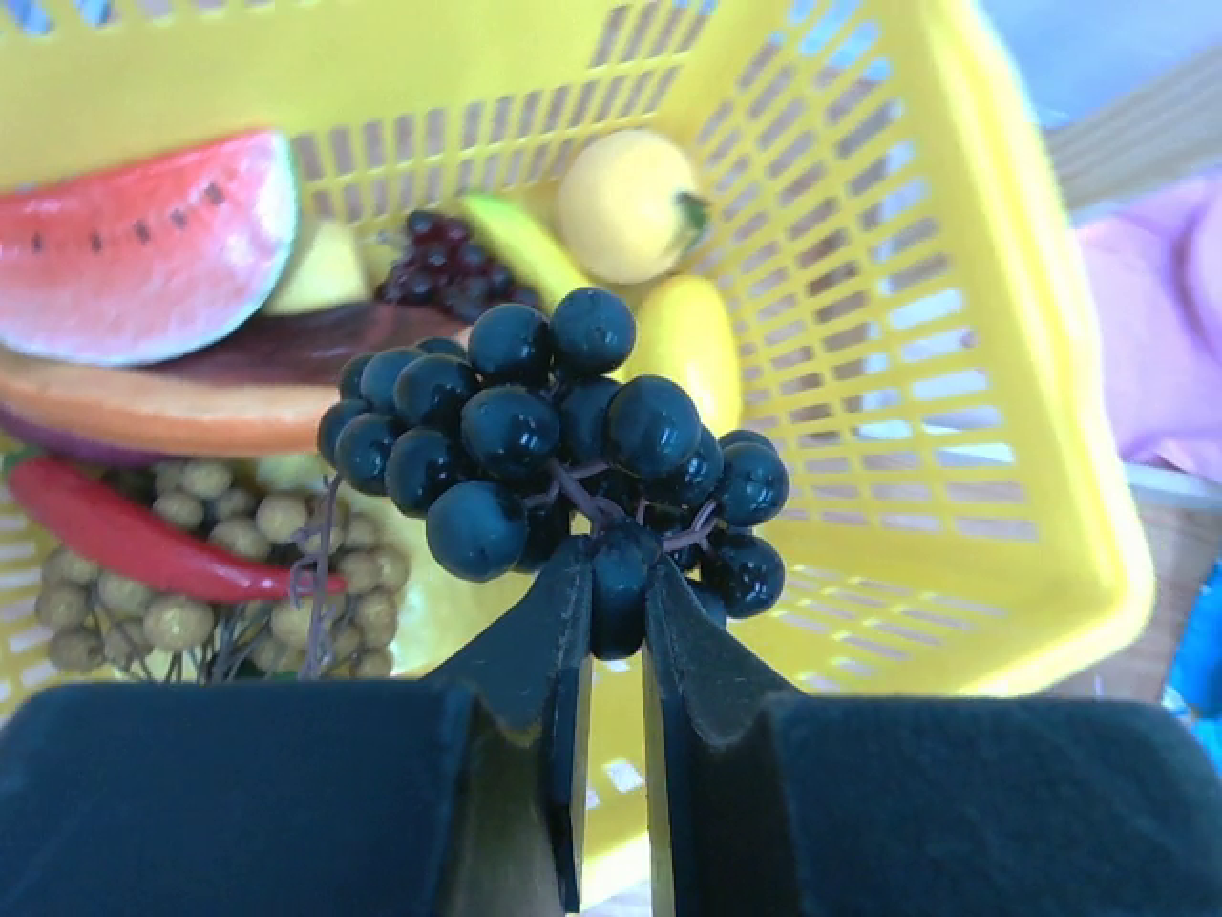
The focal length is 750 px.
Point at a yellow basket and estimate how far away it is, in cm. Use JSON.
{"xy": [888, 253], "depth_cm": 31.5}
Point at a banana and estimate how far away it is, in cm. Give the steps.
Position in the image: (520, 239)
Opposite edges: (503, 261), (541, 226)
Apparent size = √((541 - 503)² + (261 - 226)²) = 52 px
Physical size ≈ 3.0 cm
Distance from the camera = focal length · physical size / apparent size = 750 · 3.0 / 52 = 43.3 cm
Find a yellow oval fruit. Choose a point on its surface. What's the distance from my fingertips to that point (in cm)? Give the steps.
Where the fingertips would meet: pixel (619, 558), depth ≈ 14.9 cm
Yellow oval fruit: pixel (684, 333), depth ≈ 41.3 cm
Forward = object depth - fingertip depth = 41.3 - 14.9 = 26.4 cm
Right of the fingertips ≈ 3.5 cm
Down from the fingertips ≈ -9.1 cm
Distance = √(forward² + right² + down²) = √(26.4² + 3.5² + (-9.1)²) = 28.1 cm
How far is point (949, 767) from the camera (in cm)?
3.2
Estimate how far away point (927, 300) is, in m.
0.305
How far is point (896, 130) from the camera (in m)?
0.291
